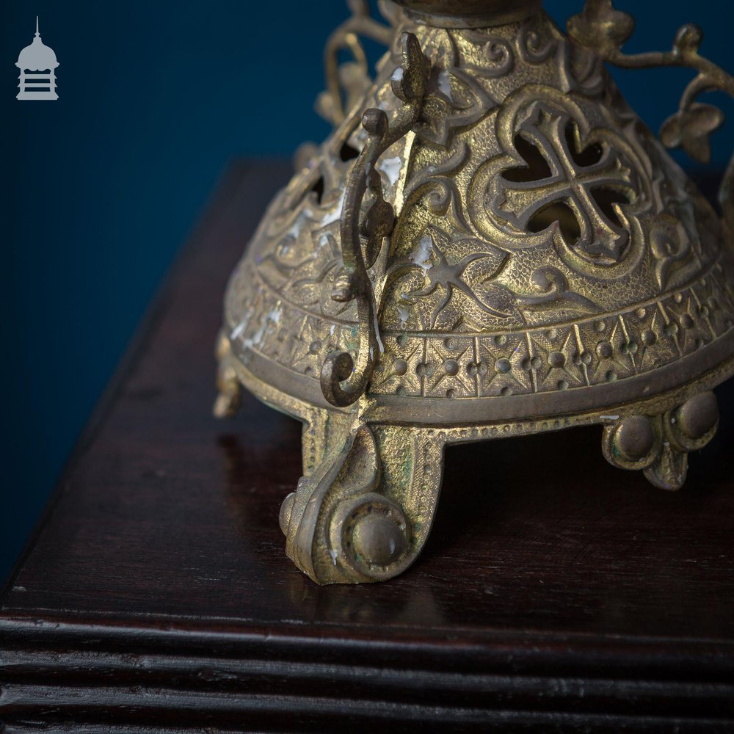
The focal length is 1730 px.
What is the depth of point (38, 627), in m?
0.496
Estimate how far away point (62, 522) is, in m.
0.550
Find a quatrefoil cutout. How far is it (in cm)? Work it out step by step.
Pixel: (567, 187)
Edge pixels: (516, 133), (626, 253)
Size in pixels = √((626 − 516)² + (253 − 133)²) = 163 px
True size ≈ 4.9 cm
Distance from the camera = focal length × true size / size in pixels = 1730 × 4.9 / 163 = 52.0 cm
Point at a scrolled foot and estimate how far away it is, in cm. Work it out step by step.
Pixel: (365, 506)
Edge pixels: (302, 570), (433, 432)
Size in pixels = √((433 − 302)² + (570 − 432)²) = 190 px
True size ≈ 5.5 cm
Distance from the camera = focal length × true size / size in pixels = 1730 × 5.5 / 190 = 50.1 cm
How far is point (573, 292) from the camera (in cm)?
50.5
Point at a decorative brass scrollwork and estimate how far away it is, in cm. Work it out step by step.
Pixel: (371, 227)
Edge pixels: (338, 406), (406, 33)
Size in pixels = √((406 − 338)² + (406 − 33)²) = 379 px
True size ≈ 10.8 cm
Distance from the camera = focal length × true size / size in pixels = 1730 × 10.8 / 379 = 49.3 cm
